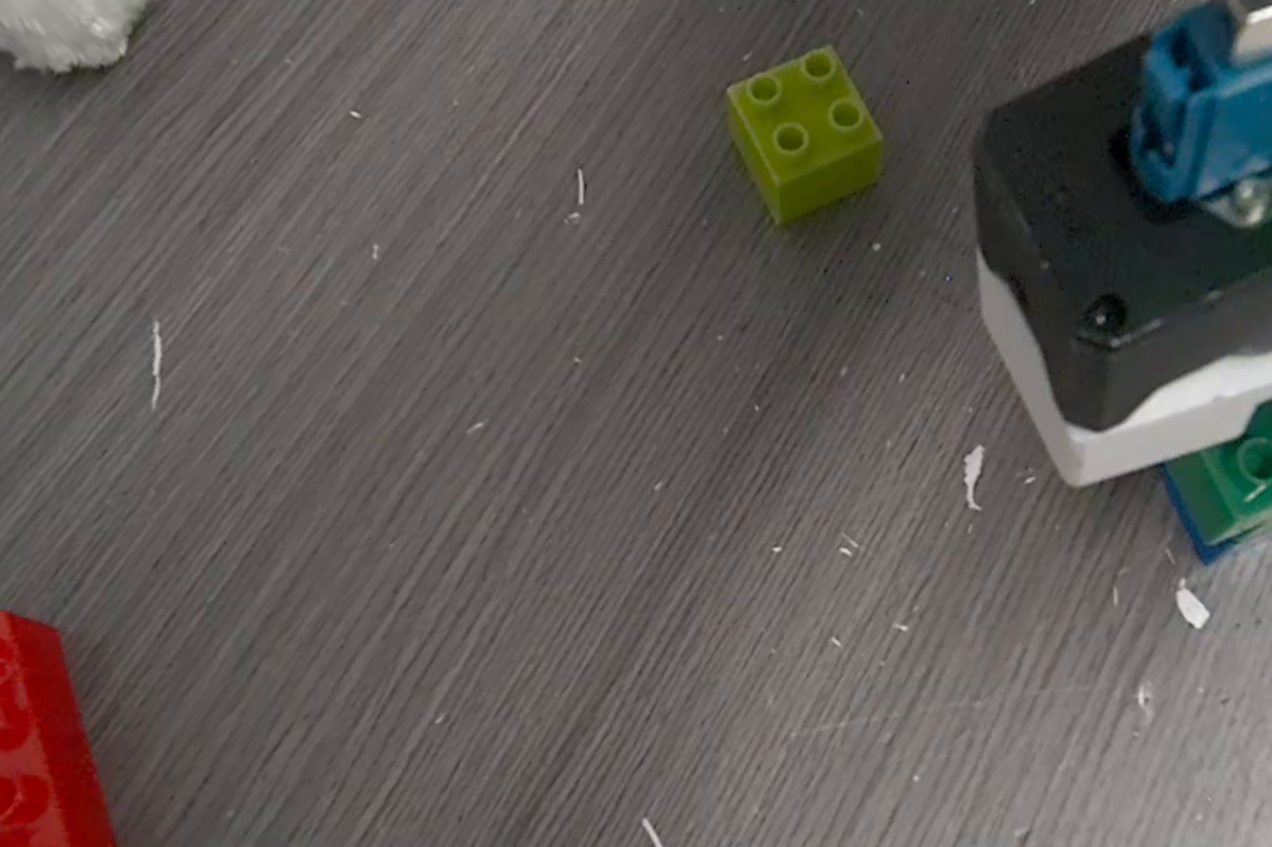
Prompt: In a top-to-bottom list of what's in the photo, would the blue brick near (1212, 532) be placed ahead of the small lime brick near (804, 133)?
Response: No.

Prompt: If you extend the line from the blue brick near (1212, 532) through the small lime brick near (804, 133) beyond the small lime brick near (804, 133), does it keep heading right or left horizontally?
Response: Left.

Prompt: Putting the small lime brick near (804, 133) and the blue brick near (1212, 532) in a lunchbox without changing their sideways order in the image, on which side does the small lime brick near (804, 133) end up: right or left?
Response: Left.

